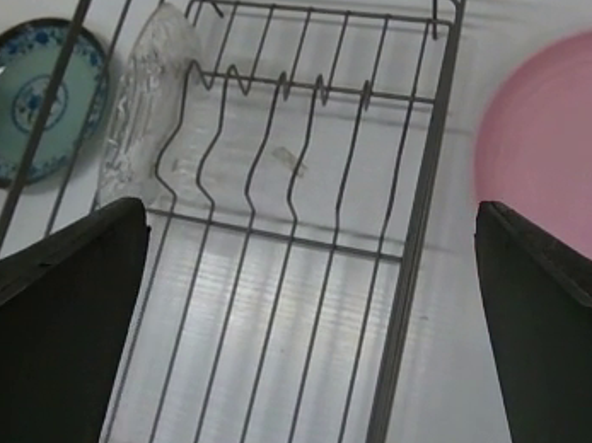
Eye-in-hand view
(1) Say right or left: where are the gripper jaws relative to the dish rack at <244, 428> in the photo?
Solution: Right
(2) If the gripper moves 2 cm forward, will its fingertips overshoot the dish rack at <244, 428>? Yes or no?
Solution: No
